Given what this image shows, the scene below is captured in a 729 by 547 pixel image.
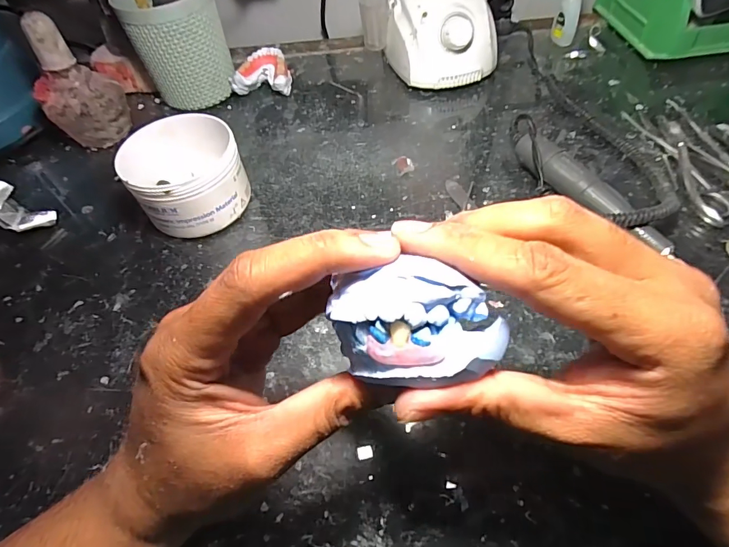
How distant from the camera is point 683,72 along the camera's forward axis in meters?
0.452

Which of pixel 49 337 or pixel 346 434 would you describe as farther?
pixel 49 337

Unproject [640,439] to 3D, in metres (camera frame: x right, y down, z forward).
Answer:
(0.091, 0.055, 0.139)

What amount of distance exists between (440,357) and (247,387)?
0.347ft

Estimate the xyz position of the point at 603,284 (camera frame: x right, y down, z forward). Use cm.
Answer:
(7.2, 0.3, 12.6)

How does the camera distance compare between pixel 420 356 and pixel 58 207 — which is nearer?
pixel 420 356

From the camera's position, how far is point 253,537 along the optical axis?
22.6 centimetres

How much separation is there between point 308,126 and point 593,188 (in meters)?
0.278

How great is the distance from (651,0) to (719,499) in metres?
0.512

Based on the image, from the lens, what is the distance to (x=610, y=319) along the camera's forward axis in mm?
125

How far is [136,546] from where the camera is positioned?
16.8 cm

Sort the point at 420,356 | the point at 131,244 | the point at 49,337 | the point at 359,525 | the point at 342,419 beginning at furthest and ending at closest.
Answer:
1. the point at 131,244
2. the point at 49,337
3. the point at 359,525
4. the point at 342,419
5. the point at 420,356

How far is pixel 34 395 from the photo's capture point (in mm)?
283

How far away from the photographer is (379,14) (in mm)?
462

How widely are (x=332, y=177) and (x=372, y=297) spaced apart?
27.8cm

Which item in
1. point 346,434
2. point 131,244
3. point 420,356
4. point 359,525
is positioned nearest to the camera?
point 420,356

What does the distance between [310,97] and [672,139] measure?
0.360 meters

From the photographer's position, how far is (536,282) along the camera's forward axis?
5.06 inches

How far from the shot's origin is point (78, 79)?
1.327 ft

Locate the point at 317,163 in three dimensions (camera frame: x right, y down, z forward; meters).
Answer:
(-0.045, -0.106, 0.408)

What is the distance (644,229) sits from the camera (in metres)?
0.305

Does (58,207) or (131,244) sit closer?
(131,244)

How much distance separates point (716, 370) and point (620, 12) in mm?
556
